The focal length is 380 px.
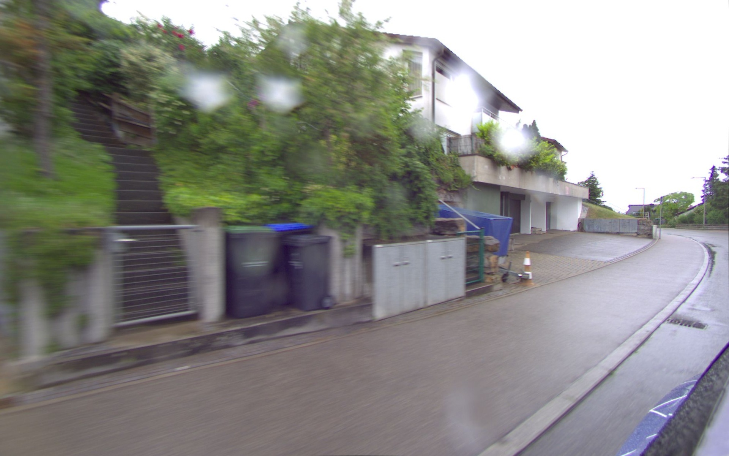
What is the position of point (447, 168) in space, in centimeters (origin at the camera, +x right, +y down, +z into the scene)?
(290, -175, 1242)

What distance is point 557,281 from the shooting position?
29.5ft

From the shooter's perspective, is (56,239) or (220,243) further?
(220,243)

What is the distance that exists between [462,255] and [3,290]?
276 inches

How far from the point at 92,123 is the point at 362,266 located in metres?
7.42

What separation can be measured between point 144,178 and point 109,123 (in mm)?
3503

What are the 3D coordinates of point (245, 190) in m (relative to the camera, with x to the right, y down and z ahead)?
(-1.73, -0.49, 5.69)

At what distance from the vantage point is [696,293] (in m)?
8.17

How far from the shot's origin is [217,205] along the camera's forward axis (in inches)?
191

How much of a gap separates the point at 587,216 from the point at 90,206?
33558mm

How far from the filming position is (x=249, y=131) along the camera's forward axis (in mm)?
5450

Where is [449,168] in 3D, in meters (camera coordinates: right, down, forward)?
(2.99, -1.76, 12.51)

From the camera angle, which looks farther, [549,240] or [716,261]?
[549,240]

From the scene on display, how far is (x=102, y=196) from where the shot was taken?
16.7ft

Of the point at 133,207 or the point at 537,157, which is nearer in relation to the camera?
the point at 133,207

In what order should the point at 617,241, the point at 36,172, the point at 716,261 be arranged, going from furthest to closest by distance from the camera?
the point at 617,241 → the point at 716,261 → the point at 36,172

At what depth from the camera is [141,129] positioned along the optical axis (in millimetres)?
7888

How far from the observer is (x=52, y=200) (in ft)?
14.1

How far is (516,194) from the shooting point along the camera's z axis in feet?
75.1

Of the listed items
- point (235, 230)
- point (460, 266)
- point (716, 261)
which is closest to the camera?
point (235, 230)

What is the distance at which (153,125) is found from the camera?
23.1 feet

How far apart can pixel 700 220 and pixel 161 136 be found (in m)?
81.0

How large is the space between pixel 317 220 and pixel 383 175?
1463 millimetres
